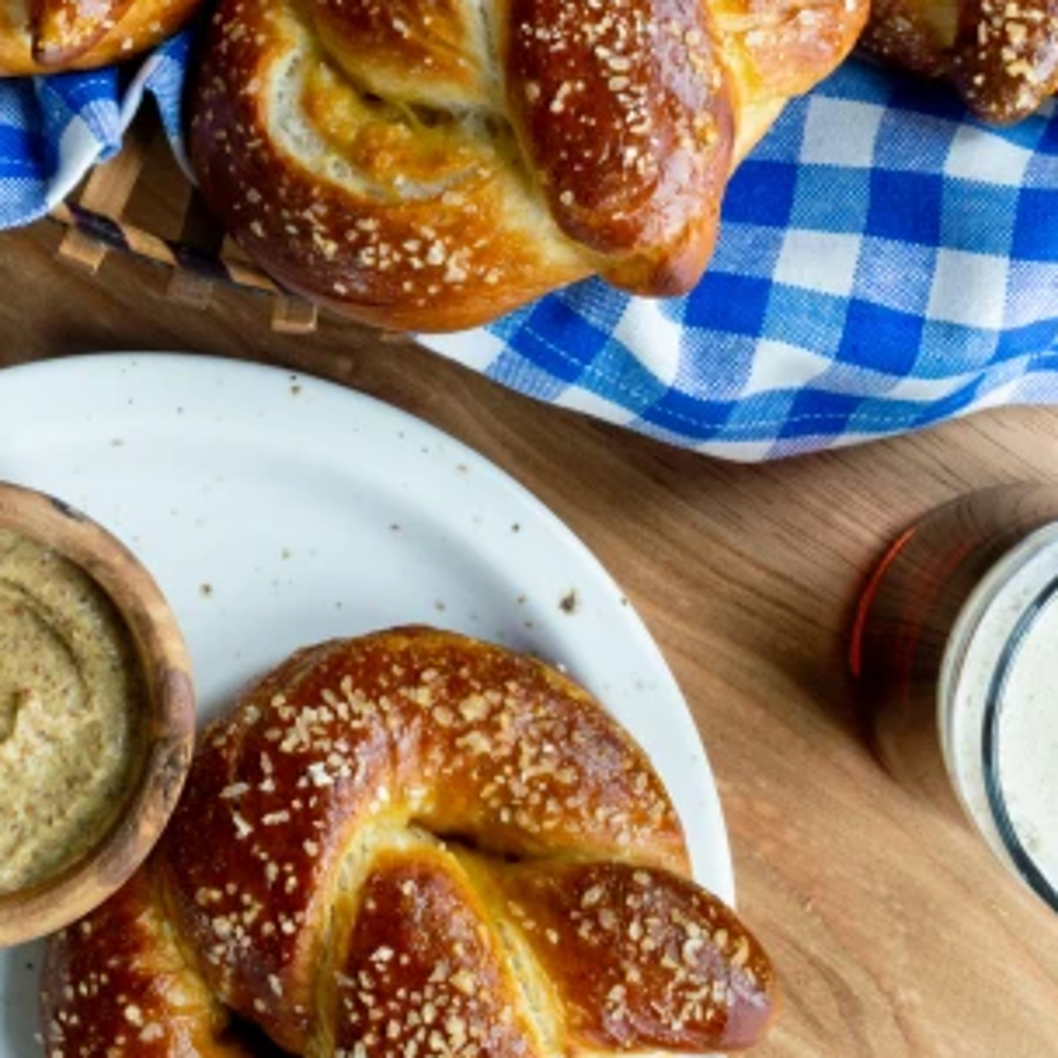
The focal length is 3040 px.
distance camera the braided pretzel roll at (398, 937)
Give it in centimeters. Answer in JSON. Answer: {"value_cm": 53.8}
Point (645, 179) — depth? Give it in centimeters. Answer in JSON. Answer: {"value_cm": 49.4}
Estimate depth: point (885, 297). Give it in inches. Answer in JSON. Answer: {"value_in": 21.7}
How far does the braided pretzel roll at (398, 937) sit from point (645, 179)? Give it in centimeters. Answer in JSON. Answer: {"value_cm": 14.7}
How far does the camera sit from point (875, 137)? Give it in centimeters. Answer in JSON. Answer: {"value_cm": 56.0}
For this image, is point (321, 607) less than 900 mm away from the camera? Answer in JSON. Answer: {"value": true}
